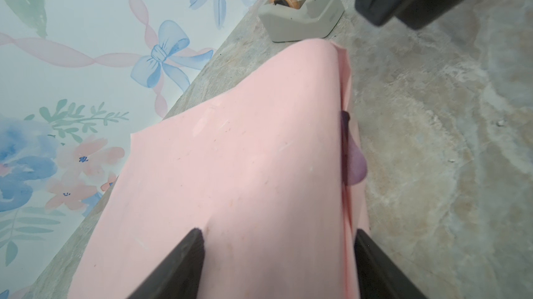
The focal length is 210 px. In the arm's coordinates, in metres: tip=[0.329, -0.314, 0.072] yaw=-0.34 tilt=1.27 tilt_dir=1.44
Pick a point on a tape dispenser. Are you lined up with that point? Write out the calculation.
Tape dispenser: at (295, 16)
Spot straight below the gripper: (277, 240)
Error right in the picture: about 0.013 m
Error up in the picture: about 0.252 m
Picture right, in the arm's axes = (cos(yaw), sin(yaw)) = (cos(-0.34), sin(-0.34)) = (0.943, -0.333)
Picture up, in the arm's axes = (-sin(yaw), cos(yaw)) = (0.333, 0.943)
Move = error right * picture right + error up * picture up = 0.013 * (0.943, -0.333) + 0.252 * (0.333, 0.943) = (0.096, 0.233) m
New position = tip + move = (0.329, -0.314) + (0.096, 0.233) = (0.425, -0.081) m
Distance to move = sqrt(0.096^2 + 0.233^2) = 0.252 m
Lined up (within 0.02 m)? 0.252 >= 0.02, so no
